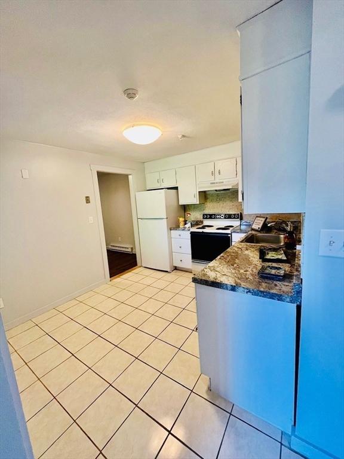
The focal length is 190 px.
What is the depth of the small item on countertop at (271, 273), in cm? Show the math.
Endpoints: (258, 270), (285, 274)
True size ≈ 16.6 cm
Apparent size = √((285 − 258)² + (274 − 270)²) = 27 px
Depth = focal length × true size ÷ apparent size = 190 × 16.6 ÷ 27 = 116.8 cm
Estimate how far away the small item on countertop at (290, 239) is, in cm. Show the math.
Endpoints: (290, 230), (290, 250)
True size ≈ 18.3 cm
Apparent size = 250 − 230 = 20 px
Depth = focal length × true size ÷ apparent size = 190 × 18.3 ÷ 20 = 173.8 cm
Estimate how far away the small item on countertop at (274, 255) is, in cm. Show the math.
Endpoints: (258, 254), (286, 255)
True size ≈ 21.6 cm
Apparent size = √((286 − 258)² + (255 − 254)²) = 28 px
Depth = focal length × true size ÷ apparent size = 190 × 21.6 ÷ 28 = 146.6 cm
